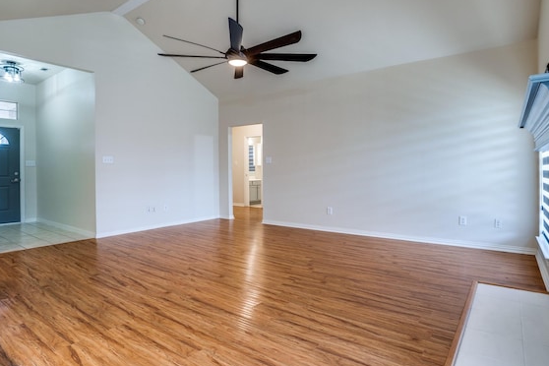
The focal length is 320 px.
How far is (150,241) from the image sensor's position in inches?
195

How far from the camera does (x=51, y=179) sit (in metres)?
6.33

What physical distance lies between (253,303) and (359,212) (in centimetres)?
314

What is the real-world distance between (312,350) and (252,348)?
1.23 ft

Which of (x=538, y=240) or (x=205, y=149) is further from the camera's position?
(x=205, y=149)

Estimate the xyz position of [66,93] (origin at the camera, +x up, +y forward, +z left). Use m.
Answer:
(1.65, 5.82, 3.85)

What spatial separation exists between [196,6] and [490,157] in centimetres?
470

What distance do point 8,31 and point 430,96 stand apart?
5.90 m

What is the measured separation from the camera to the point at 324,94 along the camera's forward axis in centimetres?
561

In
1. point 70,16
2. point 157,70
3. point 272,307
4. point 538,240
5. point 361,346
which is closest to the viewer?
point 361,346

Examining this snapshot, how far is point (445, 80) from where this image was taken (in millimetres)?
4474

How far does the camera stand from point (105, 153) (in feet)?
17.1

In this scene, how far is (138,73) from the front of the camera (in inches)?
222

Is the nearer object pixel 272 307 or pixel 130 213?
pixel 272 307

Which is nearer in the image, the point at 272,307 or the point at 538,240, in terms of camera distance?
the point at 272,307

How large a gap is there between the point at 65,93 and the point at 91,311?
4891 millimetres

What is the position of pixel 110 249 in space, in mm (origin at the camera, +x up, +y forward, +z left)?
(-929, 4493, 2304)

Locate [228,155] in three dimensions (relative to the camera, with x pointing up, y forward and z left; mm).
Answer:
(609, 7041, 1021)

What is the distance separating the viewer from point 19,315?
249cm

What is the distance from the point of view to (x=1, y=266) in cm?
376

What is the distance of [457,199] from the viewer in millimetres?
4472

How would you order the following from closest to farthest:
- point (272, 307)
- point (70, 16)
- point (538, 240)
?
point (272, 307) → point (538, 240) → point (70, 16)

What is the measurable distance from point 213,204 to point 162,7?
13.0ft
